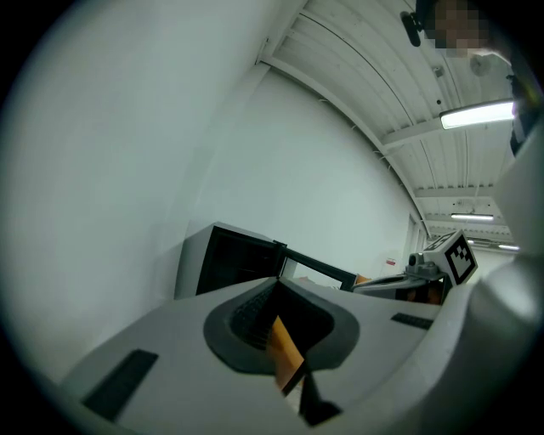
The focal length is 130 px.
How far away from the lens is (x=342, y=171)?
1.342m

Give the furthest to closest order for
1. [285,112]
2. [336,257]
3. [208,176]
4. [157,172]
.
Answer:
[336,257] → [285,112] → [208,176] → [157,172]

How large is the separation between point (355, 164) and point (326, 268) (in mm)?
1560

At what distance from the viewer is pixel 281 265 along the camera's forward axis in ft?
2.099

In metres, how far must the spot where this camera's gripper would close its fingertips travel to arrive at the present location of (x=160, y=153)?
0.663

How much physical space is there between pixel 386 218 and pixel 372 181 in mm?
750

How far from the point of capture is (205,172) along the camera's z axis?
2.663ft

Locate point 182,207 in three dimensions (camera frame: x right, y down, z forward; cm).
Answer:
(-61.0, -4.7, 75.4)

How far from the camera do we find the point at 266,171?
1.023m

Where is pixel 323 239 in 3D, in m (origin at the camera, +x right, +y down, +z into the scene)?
(0.509, 0.250, 1.252)

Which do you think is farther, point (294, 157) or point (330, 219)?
point (330, 219)

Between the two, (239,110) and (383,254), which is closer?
(239,110)

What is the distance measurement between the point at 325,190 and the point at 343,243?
2.176 ft

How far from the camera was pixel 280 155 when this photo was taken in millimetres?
1065

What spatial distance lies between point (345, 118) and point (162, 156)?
2059 mm

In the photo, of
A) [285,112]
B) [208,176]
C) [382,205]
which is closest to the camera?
[208,176]

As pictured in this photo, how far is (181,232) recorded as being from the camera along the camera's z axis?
752 mm

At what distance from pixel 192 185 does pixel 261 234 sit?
0.609 metres

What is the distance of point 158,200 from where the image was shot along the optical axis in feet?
1.854

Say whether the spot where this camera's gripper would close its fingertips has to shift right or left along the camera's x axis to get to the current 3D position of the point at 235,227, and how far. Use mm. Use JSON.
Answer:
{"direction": "left", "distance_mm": 284}

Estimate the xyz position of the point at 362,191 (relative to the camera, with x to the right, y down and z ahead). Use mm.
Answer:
(1172, -307, 1486)

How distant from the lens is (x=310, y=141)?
1.176 metres

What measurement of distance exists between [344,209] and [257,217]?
39.70 inches

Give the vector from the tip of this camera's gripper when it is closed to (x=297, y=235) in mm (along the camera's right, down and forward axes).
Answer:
(204, 136, 1030)

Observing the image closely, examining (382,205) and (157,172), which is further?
(382,205)

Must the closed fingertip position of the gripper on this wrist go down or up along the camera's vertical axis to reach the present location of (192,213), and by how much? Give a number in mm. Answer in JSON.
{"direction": "up", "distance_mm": 61}

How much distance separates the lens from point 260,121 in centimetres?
98.8
